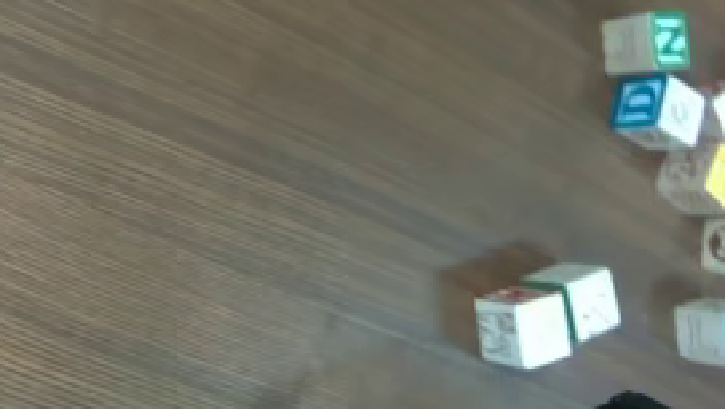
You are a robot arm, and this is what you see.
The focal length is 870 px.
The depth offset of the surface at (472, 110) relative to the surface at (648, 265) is -75 mm.
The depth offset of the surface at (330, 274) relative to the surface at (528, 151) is -73 mm.
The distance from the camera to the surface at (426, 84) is 435 mm.
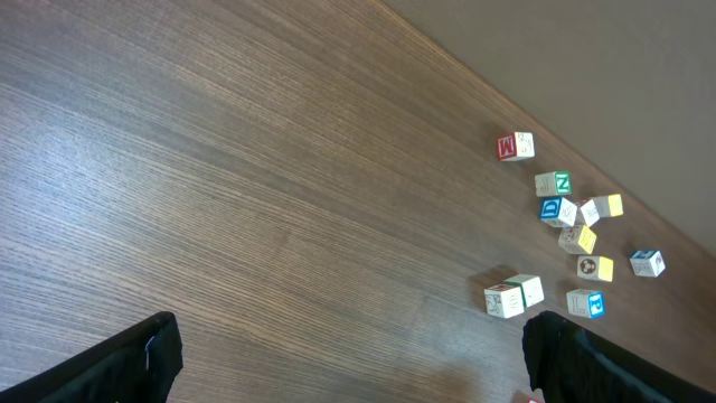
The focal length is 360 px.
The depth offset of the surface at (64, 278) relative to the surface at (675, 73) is -96 mm.
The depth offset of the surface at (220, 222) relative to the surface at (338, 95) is -61 mm.
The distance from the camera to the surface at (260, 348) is 320 mm.
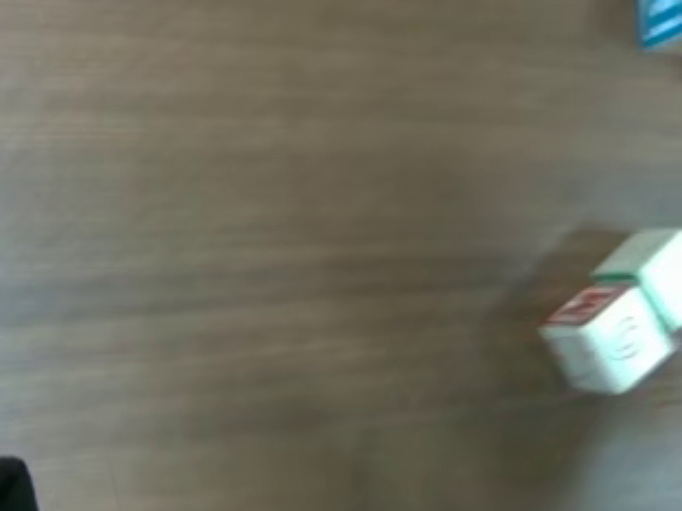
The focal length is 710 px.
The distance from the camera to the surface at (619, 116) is 298 mm.
